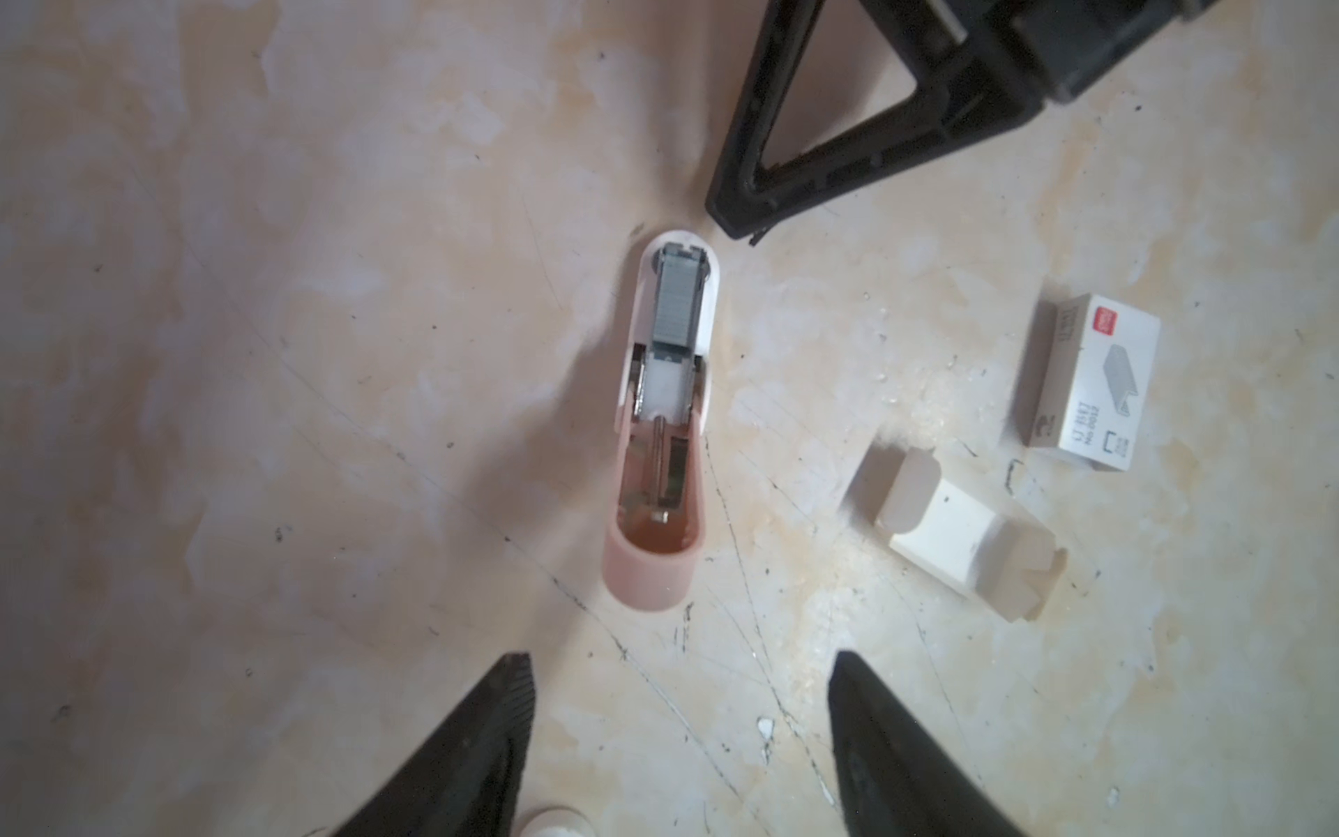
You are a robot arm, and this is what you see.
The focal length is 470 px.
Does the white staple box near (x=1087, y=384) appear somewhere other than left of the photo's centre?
yes
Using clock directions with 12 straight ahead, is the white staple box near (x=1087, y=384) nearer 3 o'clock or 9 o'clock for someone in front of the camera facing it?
9 o'clock
